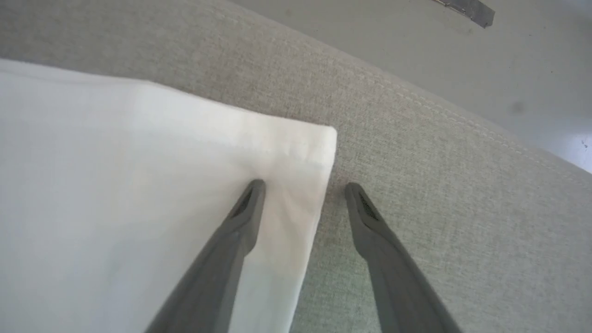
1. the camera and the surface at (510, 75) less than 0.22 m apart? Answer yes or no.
No
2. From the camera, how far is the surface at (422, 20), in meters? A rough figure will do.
I'd estimate 0.46 m.
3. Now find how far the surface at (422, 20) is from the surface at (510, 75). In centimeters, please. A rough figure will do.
That's roughly 25 cm.
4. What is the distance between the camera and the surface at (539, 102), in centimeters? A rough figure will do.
Its depth is about 51 cm.
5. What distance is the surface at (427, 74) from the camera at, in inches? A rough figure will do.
About 18 in.
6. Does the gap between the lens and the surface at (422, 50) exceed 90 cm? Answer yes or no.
No
